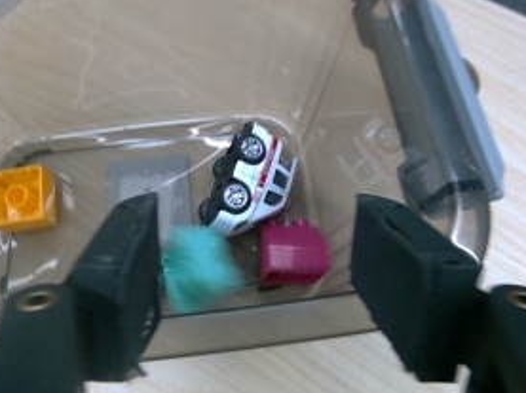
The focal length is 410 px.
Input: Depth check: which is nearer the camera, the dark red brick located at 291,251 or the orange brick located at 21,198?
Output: Pretty sure it's the dark red brick.
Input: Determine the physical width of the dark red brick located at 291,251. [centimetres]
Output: Best guess: 3.4 centimetres.
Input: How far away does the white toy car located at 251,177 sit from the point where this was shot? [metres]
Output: Looks like 0.212 metres.
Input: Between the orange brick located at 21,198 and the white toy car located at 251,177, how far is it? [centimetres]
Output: Just about 13.1 centimetres.
